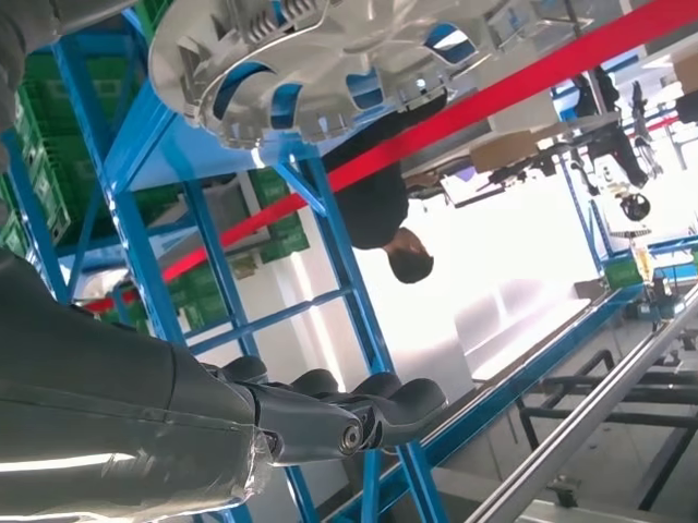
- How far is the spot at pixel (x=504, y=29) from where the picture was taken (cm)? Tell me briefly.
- It's roughly 49.9 centimeters from the lens.
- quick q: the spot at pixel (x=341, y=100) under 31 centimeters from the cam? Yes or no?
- No
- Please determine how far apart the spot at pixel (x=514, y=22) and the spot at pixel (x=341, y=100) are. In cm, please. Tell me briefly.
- Close to 19.8 centimeters.
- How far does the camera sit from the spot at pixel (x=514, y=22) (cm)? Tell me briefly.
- It's about 49.4 centimeters away.
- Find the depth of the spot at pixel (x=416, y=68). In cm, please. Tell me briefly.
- The spot at pixel (x=416, y=68) sits about 56.9 centimeters away.
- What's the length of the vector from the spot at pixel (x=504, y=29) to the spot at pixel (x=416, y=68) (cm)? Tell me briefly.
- Roughly 10.7 centimeters.
